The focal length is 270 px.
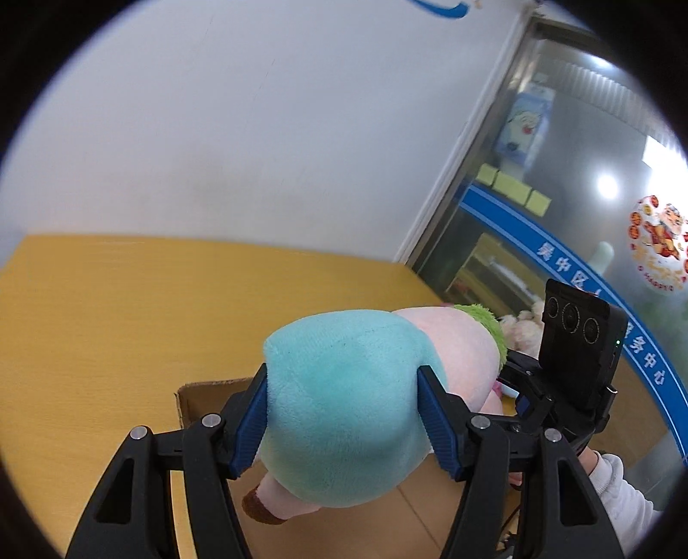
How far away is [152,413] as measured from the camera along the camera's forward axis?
22.7 centimetres

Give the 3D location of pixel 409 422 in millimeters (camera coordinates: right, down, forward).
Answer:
(28, 54, 102)

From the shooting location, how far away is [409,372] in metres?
0.107

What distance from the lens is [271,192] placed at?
65.9 cm

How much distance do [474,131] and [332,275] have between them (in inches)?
29.23

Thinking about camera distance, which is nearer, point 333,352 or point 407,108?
point 333,352

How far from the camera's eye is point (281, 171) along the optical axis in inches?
24.77

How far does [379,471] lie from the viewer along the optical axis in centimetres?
10.3

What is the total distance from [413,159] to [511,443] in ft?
2.921

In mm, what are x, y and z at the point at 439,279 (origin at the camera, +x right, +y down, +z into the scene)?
(376, -62, 1008)

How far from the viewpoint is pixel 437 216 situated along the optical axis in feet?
3.082

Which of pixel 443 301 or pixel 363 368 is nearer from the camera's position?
pixel 363 368

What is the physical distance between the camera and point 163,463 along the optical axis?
0.058 metres

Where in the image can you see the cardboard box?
(194, 400)

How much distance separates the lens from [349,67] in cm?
50.6

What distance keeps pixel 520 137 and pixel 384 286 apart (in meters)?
0.758

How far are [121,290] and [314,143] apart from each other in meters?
0.568

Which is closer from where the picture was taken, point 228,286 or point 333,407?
point 333,407
